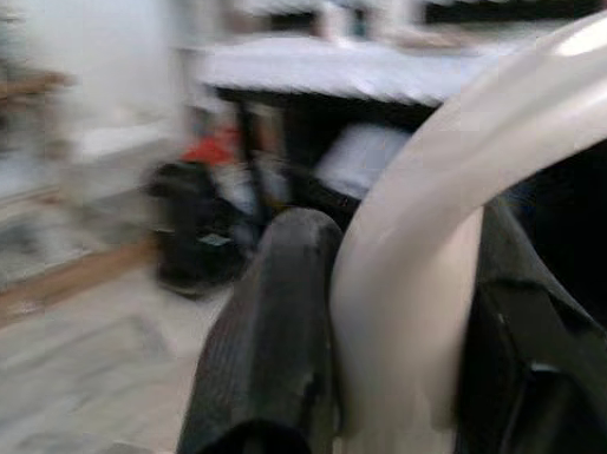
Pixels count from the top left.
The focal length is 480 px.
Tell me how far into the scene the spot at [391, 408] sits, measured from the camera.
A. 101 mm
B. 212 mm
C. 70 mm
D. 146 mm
C
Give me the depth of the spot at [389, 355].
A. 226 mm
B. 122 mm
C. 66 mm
C
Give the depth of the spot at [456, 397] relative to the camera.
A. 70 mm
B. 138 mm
A
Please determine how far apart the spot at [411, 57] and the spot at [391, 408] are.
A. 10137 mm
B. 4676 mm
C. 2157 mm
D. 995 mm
D
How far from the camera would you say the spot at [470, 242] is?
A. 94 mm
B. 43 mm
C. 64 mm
C
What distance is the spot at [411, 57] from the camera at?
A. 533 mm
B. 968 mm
B
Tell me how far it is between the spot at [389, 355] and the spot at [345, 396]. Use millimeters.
10 mm
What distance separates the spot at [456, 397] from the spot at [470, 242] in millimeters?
24 mm
